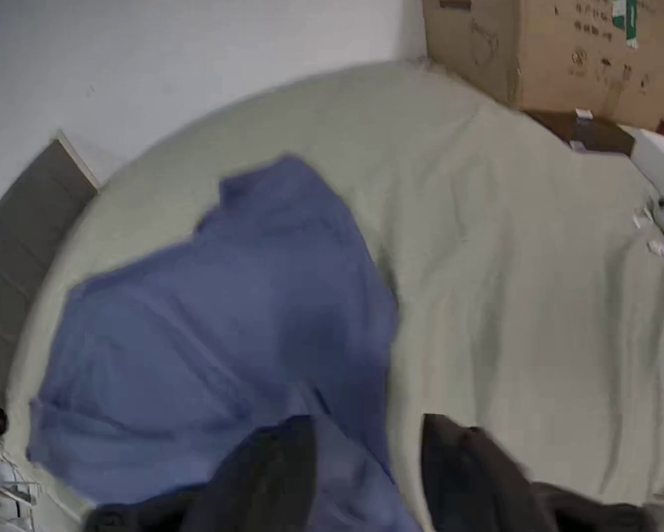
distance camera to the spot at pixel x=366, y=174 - 14.8 inches.
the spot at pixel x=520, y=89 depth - 15.7 inches.
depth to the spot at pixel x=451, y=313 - 8.7 inches.
